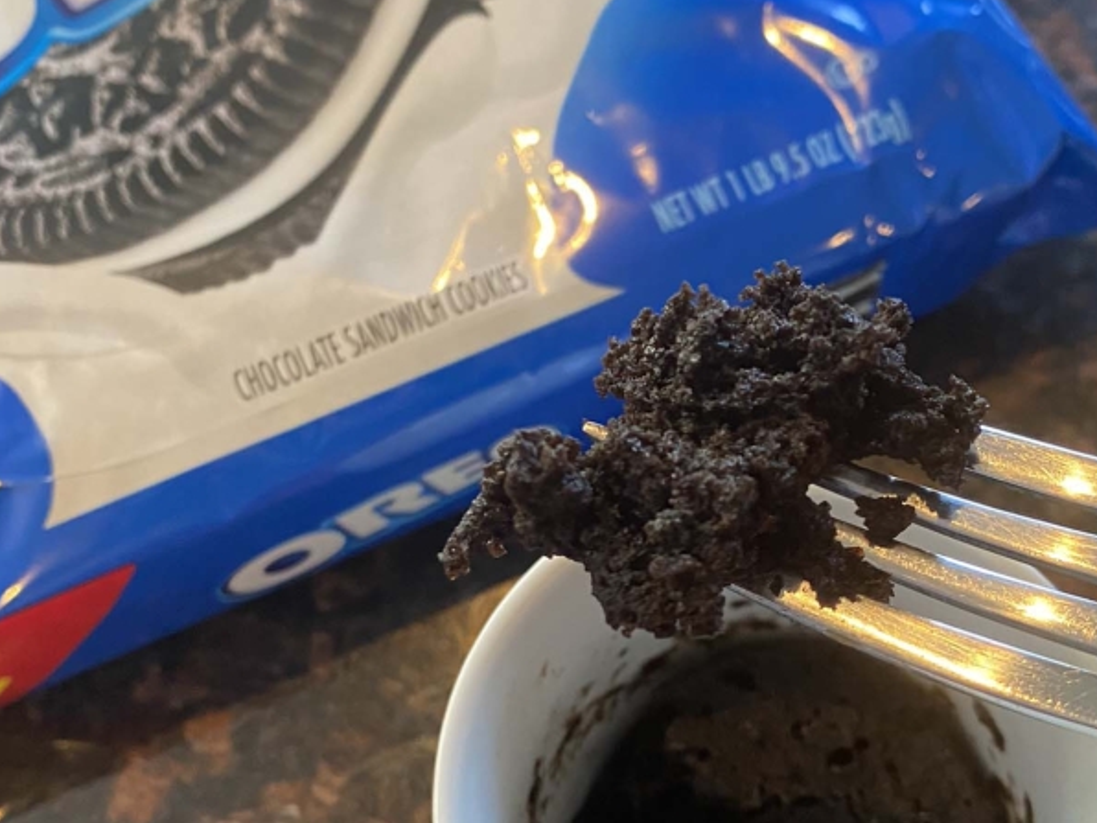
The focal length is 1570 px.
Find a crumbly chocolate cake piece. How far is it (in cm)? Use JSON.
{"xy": [724, 453], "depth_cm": 15.3}
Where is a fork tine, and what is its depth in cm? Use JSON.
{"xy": [959, 656], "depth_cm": 16.1}
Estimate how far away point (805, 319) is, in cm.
15.9
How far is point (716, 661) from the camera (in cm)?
21.8
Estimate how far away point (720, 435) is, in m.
0.155
